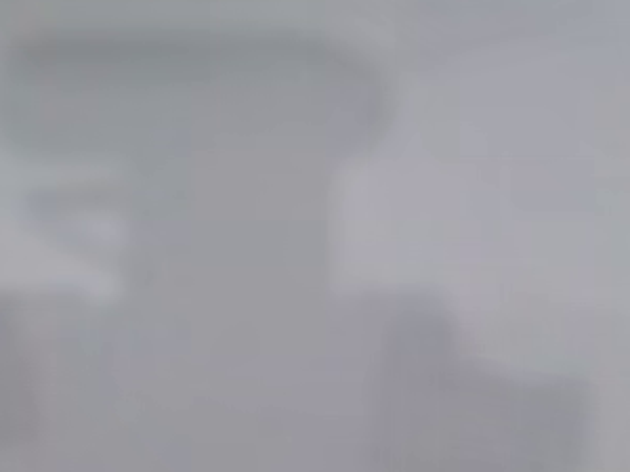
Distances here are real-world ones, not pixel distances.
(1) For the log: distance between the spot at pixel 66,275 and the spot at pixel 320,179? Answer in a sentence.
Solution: It's about 6.4 cm.
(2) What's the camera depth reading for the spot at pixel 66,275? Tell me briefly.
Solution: Roughly 23.5 cm from the viewpoint.
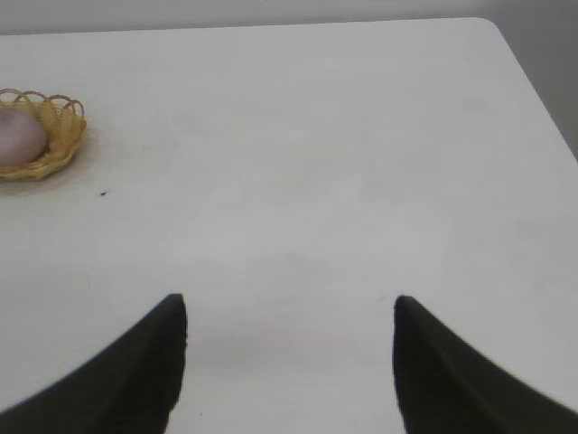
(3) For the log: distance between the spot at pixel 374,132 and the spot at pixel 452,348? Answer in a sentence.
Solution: It's about 39.5 cm.
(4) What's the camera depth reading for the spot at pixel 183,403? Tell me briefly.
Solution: Roughly 30.0 cm from the viewpoint.
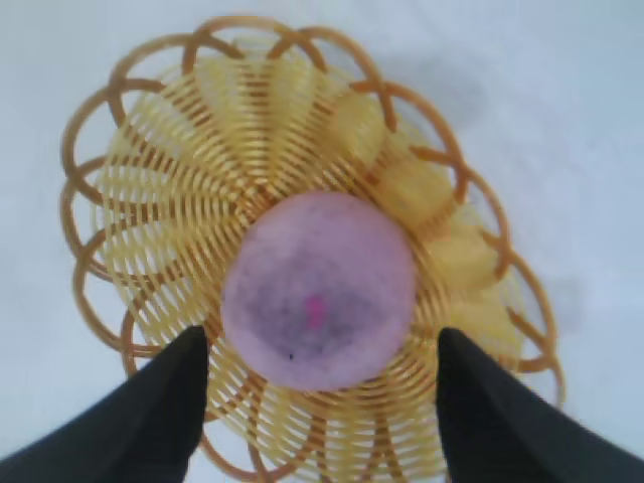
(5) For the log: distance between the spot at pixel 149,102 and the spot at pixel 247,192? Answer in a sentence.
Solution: It's about 4.2 cm.
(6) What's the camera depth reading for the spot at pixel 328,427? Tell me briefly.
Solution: Roughly 17.7 cm from the viewpoint.
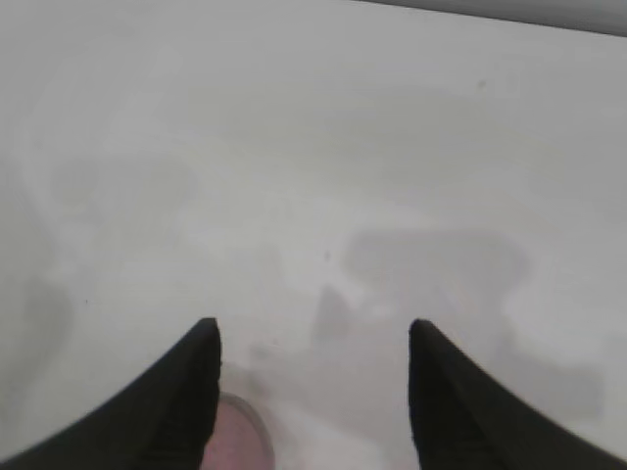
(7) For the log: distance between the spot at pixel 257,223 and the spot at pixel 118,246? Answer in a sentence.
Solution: It's about 8.0 cm.
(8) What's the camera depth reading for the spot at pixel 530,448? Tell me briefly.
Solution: Roughly 7.1 cm from the viewpoint.
